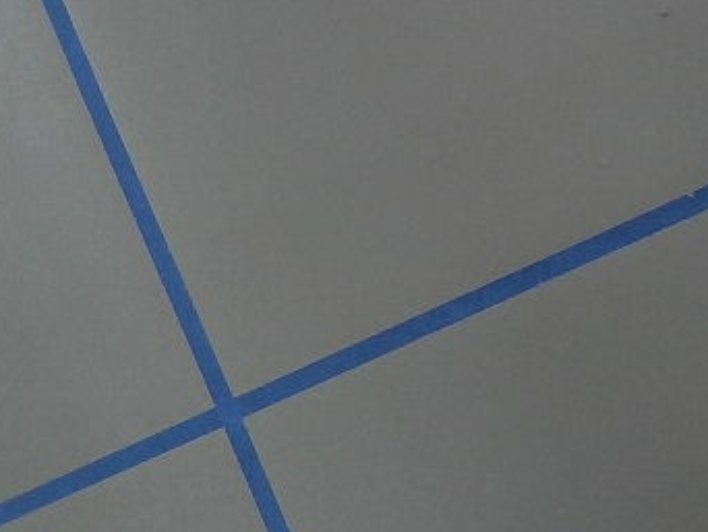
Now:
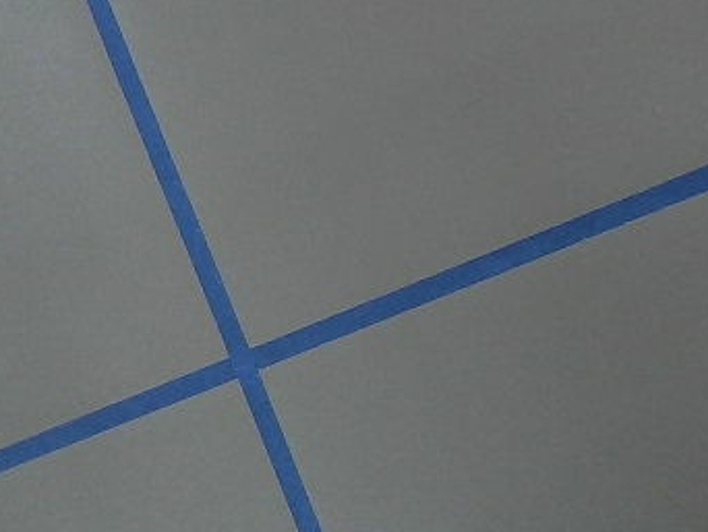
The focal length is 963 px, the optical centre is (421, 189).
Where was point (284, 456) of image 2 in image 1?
[269, 499]
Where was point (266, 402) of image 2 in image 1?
[250, 448]
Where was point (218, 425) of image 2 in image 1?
[206, 471]
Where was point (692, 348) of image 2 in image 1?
[646, 383]
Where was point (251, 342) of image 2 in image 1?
[235, 391]
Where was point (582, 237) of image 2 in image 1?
[539, 281]
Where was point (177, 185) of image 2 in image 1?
[162, 247]
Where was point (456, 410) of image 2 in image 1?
[428, 450]
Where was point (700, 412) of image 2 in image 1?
[656, 443]
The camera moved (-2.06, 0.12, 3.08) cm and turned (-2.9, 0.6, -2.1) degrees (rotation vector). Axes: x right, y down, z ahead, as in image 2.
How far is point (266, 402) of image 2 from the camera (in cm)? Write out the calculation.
Same point in image 1: (250, 448)
Lens distortion: small
With the camera's turn undone = (250, 448) rotated by (2.9, -0.6, 2.1) degrees = (233, 390)
Parallax in x = 233 − 266 = -33 px
Pixels from centre = 233 − 421 = -188 px
Depth = (focal length × move right − pixels from centre × move ahead) ÷ parallax = (963 × (-2.06) − (-188) × 3.08) ÷ (-33) = (-1983.78 − (-579.04)) ÷ (-33) = -1404.74 ÷ (-33) = 42.6 cm
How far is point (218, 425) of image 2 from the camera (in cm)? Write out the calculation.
Same point in image 1: (206, 471)
Lens distortion: small
With the camera's turn undone = (206, 471) rotated by (2.9, -0.6, 2.1) degrees = (189, 411)
Parallax in x = 189 − 218 = -29 px
Pixels from centre = 189 − 421 = -232 px
Depth = (focal length × move right − pixels from centre × move ahead) ÷ parallax = (963 × (-2.06) − (-232) × 3.08) ÷ (-29) = (-1983.78 − (-714.56)) ÷ (-29) = -1269.22 ÷ (-29) = 43.8 cm
